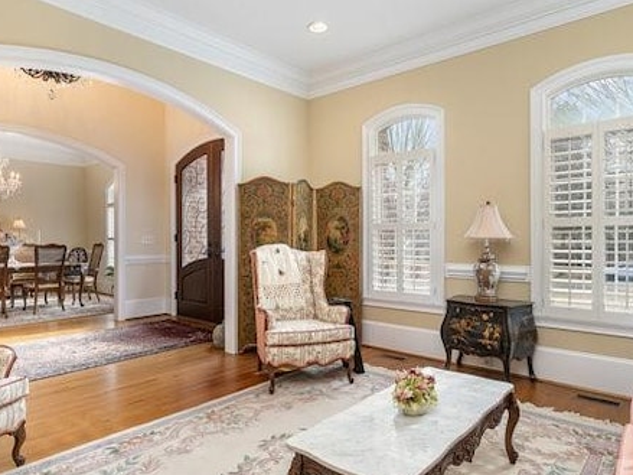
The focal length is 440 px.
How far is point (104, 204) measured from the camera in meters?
9.96

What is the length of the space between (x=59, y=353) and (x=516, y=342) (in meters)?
4.62

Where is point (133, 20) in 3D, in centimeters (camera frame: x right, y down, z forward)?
(-164, -194, 390)

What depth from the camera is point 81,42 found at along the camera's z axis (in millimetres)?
3583

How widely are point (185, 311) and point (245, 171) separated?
277 centimetres

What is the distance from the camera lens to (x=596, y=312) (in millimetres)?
3724

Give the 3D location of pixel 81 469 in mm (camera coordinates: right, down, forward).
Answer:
(-1317, 1299, 2429)

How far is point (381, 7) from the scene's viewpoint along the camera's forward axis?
4008mm

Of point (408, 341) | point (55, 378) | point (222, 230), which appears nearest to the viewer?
point (55, 378)

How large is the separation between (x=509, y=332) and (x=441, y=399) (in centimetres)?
166

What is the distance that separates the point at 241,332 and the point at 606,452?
11.0 ft

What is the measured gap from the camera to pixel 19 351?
15.8ft

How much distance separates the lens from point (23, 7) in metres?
3.26

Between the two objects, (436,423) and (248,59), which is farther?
(248,59)

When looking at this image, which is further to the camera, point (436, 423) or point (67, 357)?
point (67, 357)

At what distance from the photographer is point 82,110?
6.29 meters

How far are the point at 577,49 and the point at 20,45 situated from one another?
4.47 m

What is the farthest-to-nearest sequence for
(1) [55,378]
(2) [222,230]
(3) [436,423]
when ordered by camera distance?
1. (2) [222,230]
2. (1) [55,378]
3. (3) [436,423]

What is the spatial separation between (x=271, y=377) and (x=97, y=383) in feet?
5.15

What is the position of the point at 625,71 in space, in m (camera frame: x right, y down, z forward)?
(2.47, -1.33, 3.63)

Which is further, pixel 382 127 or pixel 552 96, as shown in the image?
pixel 382 127

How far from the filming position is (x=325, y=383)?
3871 mm

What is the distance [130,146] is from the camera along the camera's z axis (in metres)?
6.74
